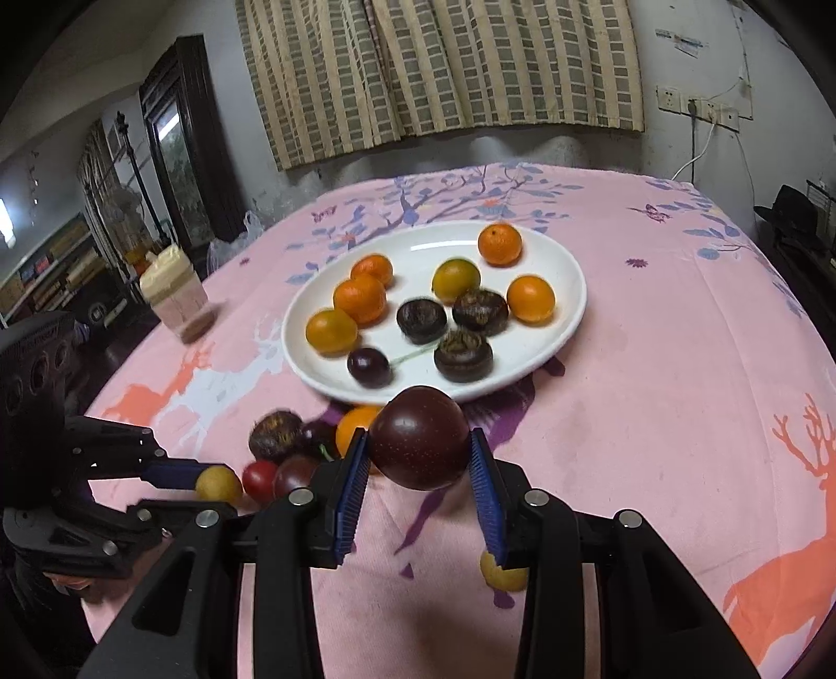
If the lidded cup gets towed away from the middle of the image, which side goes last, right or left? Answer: right
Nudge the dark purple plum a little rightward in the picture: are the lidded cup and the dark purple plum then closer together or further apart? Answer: further apart
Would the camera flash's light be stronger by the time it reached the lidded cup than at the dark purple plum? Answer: no
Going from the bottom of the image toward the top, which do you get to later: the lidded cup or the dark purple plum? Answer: the lidded cup
